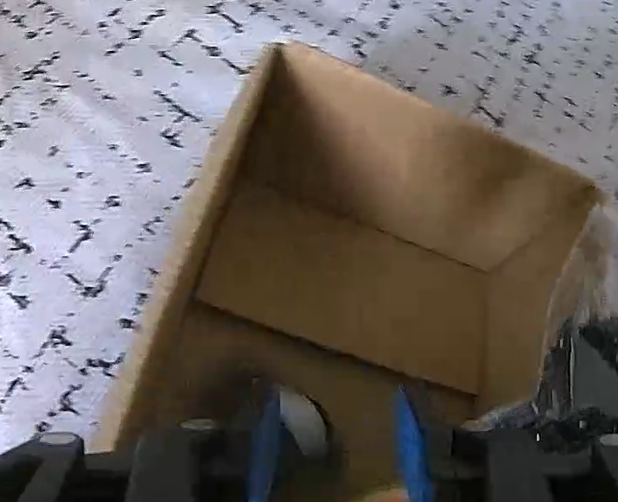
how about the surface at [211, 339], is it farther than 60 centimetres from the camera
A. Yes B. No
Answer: B.
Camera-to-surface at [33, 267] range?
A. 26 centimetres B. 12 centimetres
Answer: A.
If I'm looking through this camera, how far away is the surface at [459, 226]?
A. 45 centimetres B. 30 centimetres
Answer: B.
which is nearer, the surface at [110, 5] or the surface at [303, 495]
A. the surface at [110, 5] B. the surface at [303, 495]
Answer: B.
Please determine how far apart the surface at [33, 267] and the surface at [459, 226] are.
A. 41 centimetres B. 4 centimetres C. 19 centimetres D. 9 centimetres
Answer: C.
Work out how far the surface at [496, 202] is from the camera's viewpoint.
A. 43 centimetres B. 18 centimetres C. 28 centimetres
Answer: C.
